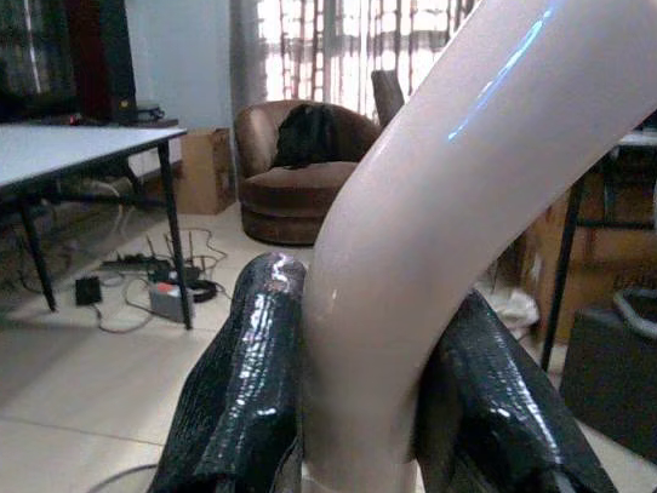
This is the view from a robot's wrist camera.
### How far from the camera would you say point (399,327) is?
6.6 centimeters

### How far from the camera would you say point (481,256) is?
6.5 centimeters

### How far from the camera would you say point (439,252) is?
6.2 centimeters

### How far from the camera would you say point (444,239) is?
6.2 centimeters

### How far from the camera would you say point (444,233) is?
6.2 centimeters

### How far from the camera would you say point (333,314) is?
6.9 centimeters

